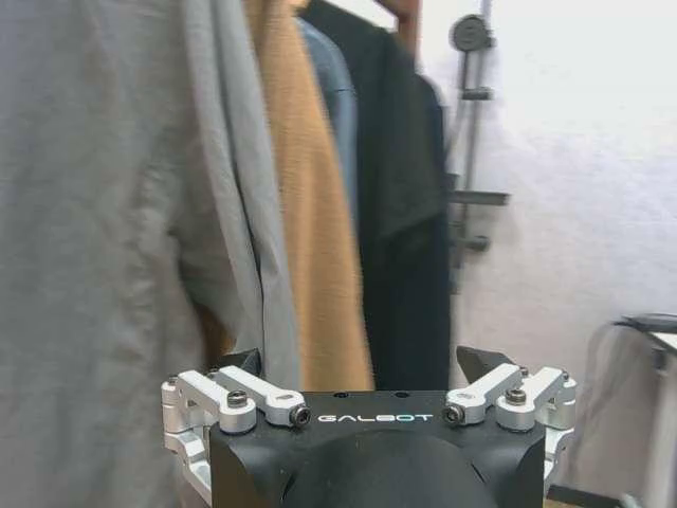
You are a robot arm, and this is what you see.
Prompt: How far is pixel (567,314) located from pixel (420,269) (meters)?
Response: 1.314 meters.

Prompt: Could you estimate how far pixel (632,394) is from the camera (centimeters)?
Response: 147.5 centimeters.

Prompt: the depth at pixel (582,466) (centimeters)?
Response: 155.1 centimeters.

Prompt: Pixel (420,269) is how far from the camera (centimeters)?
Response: 46.9 centimeters.

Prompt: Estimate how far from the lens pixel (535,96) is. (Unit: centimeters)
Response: 149.5 centimeters.

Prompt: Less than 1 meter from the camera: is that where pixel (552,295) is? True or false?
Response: False.

